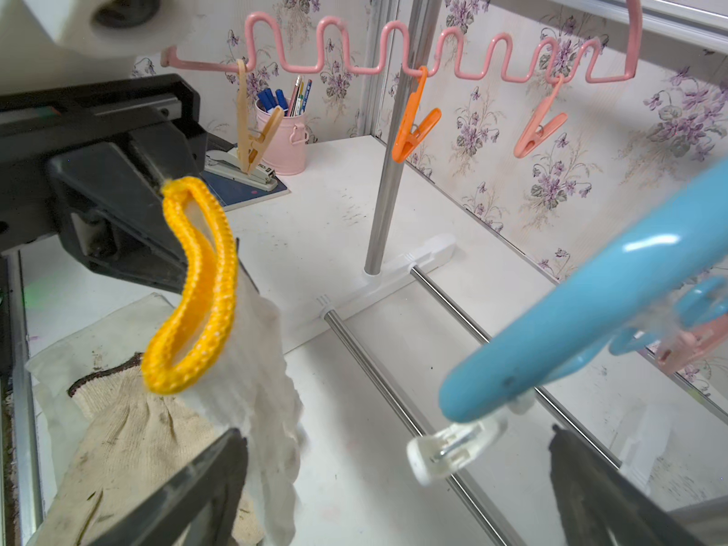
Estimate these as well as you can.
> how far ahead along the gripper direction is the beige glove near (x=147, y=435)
0.117 meters
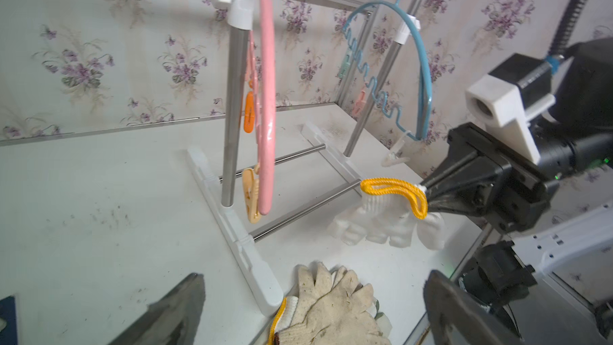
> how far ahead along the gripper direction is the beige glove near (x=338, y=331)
0.146 meters
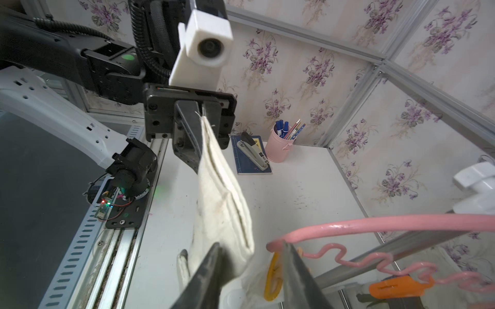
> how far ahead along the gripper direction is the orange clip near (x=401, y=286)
0.062 meters
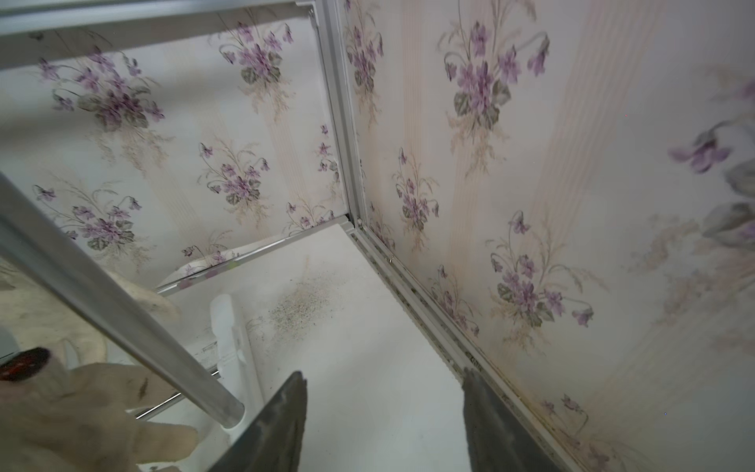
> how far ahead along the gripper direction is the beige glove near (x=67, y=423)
0.034 meters
